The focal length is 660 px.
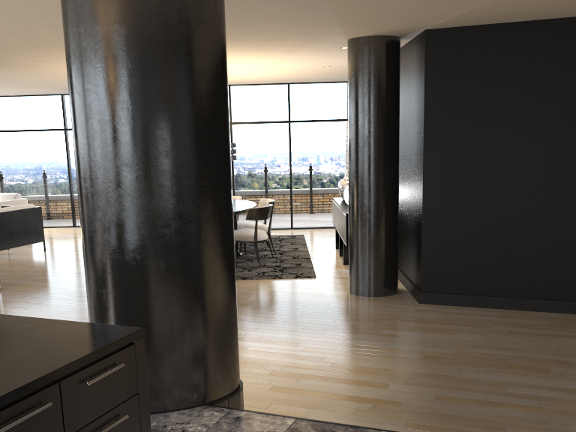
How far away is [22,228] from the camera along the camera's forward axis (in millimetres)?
10452

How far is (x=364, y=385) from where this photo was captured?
4.63 metres

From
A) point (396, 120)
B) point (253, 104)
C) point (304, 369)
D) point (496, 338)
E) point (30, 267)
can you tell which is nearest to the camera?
point (304, 369)

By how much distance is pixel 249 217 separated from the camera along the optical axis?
924cm

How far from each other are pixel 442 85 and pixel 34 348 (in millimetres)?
5285

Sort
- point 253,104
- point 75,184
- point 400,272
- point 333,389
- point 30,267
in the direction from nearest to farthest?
1. point 333,389
2. point 400,272
3. point 30,267
4. point 253,104
5. point 75,184

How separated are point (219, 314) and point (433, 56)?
394cm

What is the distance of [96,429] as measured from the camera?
2.16 meters

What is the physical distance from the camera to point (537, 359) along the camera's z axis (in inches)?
201

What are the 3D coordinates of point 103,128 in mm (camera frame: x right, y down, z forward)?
(-968, -454, 3505)

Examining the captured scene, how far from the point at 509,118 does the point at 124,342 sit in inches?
201

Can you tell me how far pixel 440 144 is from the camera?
21.9 feet

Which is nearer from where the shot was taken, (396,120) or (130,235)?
(130,235)

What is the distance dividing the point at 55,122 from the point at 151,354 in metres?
11.3

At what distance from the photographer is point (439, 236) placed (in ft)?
22.2

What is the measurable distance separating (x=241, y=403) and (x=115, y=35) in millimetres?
2247

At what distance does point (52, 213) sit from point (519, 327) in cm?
1080

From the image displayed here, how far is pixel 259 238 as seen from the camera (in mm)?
9407

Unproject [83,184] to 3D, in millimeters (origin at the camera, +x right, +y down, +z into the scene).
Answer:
(-1107, -167, 3600)

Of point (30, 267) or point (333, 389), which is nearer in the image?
point (333, 389)

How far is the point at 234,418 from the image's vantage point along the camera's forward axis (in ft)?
11.8

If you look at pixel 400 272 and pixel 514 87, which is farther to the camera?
pixel 400 272

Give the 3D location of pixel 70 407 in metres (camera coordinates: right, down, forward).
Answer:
(-0.69, 0.60, 2.04)
